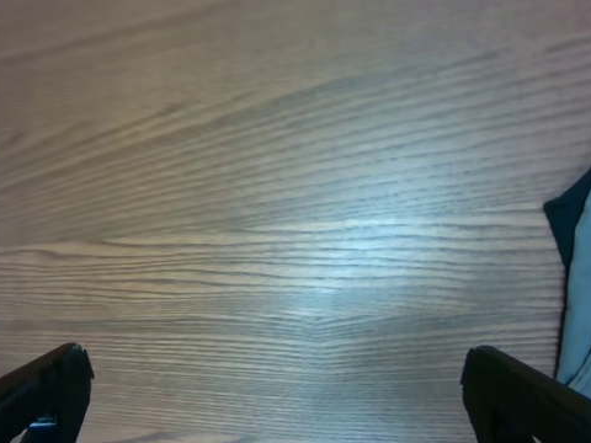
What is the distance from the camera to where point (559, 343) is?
270 mm

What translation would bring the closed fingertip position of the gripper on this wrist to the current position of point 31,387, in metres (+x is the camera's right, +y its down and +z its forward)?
(-0.044, -0.004, -0.024)

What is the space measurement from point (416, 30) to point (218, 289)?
264mm

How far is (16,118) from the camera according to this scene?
0.405 metres

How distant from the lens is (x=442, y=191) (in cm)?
30.0

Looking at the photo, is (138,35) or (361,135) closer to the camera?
(361,135)

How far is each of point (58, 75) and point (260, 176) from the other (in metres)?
0.253

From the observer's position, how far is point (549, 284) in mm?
276

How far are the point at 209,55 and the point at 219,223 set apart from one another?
15.6 centimetres

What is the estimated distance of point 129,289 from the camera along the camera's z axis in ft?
1.138

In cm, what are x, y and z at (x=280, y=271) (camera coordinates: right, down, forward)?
(-1.3, 4.0, 31.9)

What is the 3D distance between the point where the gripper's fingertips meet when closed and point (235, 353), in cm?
23.8

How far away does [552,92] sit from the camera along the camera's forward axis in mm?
292

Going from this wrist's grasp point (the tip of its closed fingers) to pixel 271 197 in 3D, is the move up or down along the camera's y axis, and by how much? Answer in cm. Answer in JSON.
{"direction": "up", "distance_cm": 5.4}

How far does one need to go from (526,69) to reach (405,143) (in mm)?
100

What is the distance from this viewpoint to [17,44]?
1.374 ft

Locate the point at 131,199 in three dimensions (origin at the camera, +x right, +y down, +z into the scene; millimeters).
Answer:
(-151, -20, 359)

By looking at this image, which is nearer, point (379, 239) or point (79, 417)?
point (79, 417)

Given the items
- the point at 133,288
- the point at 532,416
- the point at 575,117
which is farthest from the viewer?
the point at 133,288

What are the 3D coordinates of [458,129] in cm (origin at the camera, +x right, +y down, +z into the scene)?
(12.1, -6.9, 30.3)

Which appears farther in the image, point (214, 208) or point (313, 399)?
point (214, 208)

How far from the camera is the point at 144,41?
0.380m

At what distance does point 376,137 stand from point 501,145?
0.293ft

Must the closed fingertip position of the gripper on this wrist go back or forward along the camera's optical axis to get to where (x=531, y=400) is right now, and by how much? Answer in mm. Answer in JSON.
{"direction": "back", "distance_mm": 22}

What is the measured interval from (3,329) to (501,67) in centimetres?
49.4

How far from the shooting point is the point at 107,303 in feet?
1.149

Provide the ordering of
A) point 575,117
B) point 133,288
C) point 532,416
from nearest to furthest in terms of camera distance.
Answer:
1. point 532,416
2. point 575,117
3. point 133,288
